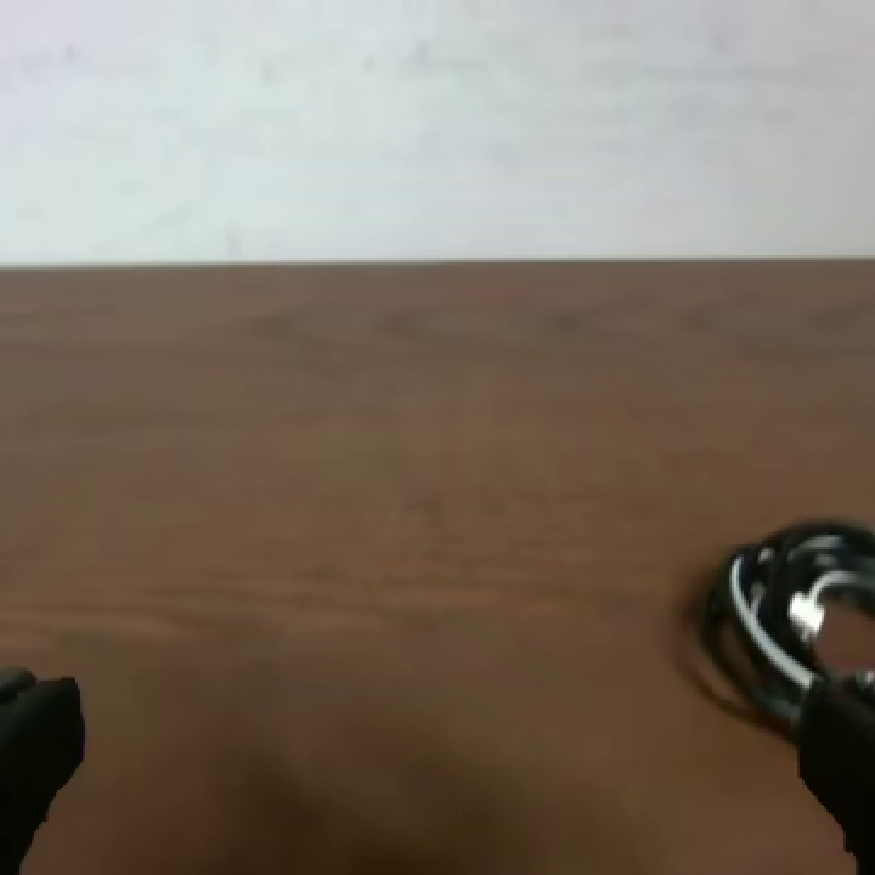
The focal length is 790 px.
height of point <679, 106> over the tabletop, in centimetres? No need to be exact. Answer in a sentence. Relative to the tabletop, the height of point <679, 106> is 12 cm.
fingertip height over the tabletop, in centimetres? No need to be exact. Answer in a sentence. The tool tip's height over the tabletop is 17 cm.
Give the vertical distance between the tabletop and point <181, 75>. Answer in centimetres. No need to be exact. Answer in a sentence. Point <181, 75> is 13 cm above the tabletop.
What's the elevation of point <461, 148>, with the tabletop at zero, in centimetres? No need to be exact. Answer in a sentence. Measured up from the tabletop, point <461, 148> is at 8 cm.
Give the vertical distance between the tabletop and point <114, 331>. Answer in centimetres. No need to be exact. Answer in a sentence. Measured up from the tabletop, point <114, 331> is at 0 cm.
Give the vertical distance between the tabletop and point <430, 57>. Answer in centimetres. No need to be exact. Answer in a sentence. Relative to the tabletop, the height of point <430, 57> is 14 cm.
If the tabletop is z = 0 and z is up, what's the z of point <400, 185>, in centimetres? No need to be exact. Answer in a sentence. Measured up from the tabletop, point <400, 185> is at 6 cm.
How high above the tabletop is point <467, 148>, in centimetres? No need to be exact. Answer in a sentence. Point <467, 148> is 8 cm above the tabletop.
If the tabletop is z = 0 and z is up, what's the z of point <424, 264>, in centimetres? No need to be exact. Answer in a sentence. Measured up from the tabletop, point <424, 264> is at 0 cm.
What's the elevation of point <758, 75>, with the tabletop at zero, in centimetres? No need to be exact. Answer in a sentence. Relative to the tabletop, the height of point <758, 75> is 14 cm.
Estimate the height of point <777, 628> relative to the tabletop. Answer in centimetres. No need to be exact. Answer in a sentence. Point <777, 628> is 3 cm above the tabletop.
